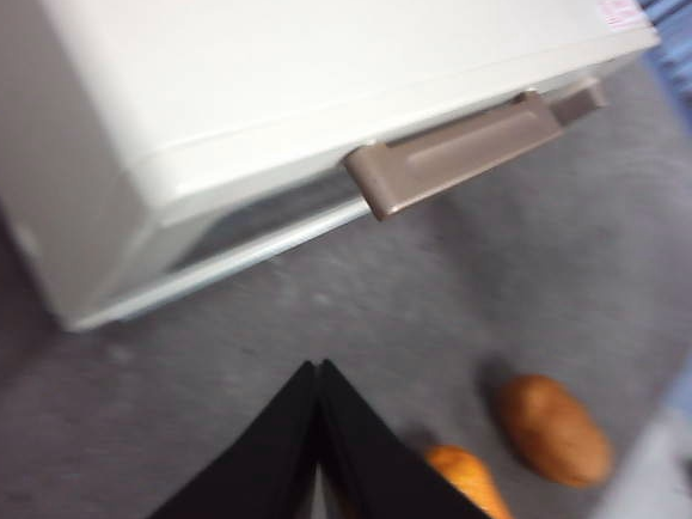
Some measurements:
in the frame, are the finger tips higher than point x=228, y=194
No
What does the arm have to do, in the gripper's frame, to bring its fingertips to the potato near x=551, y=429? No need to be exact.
17cm to the right; 20cm down; 22cm forward
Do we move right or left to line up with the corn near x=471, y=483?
Right
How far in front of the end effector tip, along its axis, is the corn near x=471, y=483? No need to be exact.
17cm
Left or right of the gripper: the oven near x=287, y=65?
Left
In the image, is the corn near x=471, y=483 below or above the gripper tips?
Below
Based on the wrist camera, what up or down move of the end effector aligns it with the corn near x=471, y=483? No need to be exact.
20cm down
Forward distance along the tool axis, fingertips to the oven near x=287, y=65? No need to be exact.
7cm
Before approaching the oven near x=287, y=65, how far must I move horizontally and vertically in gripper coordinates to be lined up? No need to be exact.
1cm to the left; 6cm up
